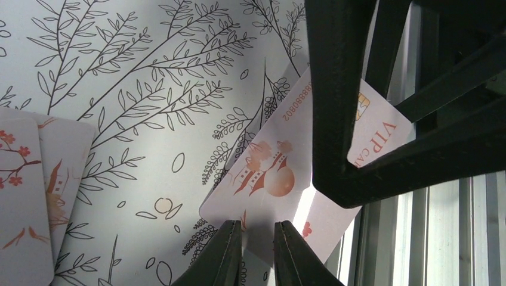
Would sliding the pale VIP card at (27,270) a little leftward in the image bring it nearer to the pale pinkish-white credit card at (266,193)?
no

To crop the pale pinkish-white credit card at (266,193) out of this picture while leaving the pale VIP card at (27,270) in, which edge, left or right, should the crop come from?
right

